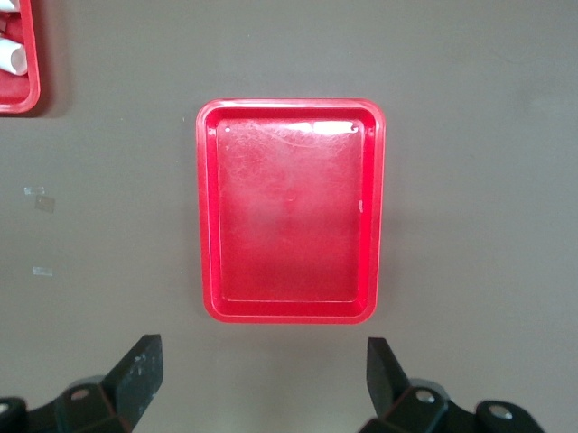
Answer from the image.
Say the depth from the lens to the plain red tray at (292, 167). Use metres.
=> It's roughly 0.527 m from the lens.
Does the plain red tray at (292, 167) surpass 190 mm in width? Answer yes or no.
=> yes
